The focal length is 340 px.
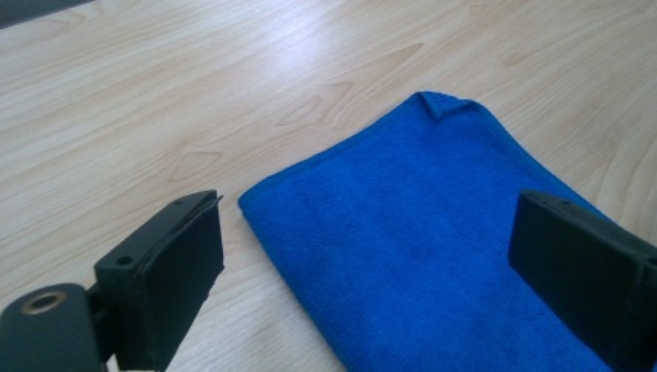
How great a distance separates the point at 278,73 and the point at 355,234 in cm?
12.8

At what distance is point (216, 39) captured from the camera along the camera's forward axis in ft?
0.800

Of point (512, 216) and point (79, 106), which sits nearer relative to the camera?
point (512, 216)

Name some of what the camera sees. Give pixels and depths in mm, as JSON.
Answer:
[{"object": "cloth", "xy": [433, 256], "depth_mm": 164}]

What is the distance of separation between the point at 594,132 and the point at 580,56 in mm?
79

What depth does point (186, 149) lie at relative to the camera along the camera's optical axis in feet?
0.636

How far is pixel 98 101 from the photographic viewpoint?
20.9 cm

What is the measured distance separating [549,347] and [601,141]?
0.474ft

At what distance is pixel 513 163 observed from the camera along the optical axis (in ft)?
0.621

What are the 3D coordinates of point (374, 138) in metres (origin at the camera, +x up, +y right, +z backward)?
(0.027, 0.026, -0.192)

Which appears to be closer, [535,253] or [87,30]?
[535,253]

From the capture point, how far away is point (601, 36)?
0.272 metres

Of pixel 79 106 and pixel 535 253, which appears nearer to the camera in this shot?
pixel 535 253

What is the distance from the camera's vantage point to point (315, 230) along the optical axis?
0.164m

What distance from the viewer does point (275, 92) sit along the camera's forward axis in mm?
220

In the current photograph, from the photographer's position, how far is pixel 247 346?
14.4cm

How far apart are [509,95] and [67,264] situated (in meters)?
0.276

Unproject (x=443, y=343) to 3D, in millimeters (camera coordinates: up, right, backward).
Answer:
(-67, 49, -142)
